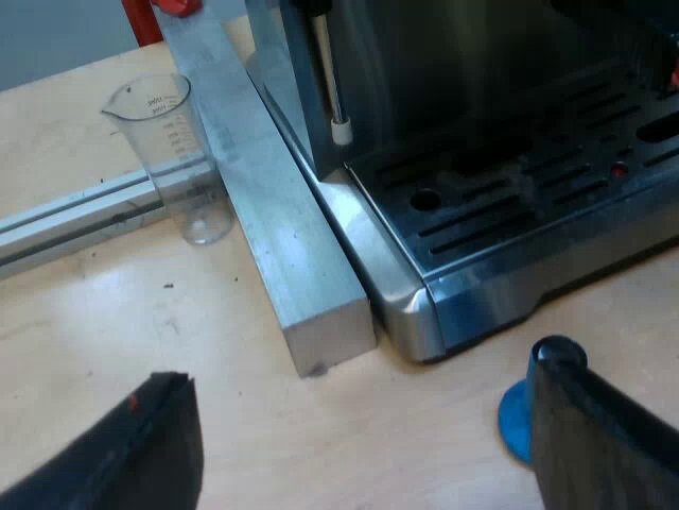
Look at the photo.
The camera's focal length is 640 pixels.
spatial distance the tamper at pixel x=518, y=420 to the spot at pixel x=435, y=364 (centimetres): 6.3
the machine at pixel x=477, y=63/the tamper at pixel x=518, y=420 farther from lens: machine
Euclidean the drip tray at pixel x=499, y=213–the spot at pixel x=571, y=149 (centimetres): 7.1
nearer of the drip tray at pixel x=499, y=213 and the spot at pixel x=563, y=67: drip tray at pixel x=499, y=213
closer to viewer the spot at pixel x=524, y=478 vs the spot at pixel x=435, y=364: spot at pixel x=524, y=478
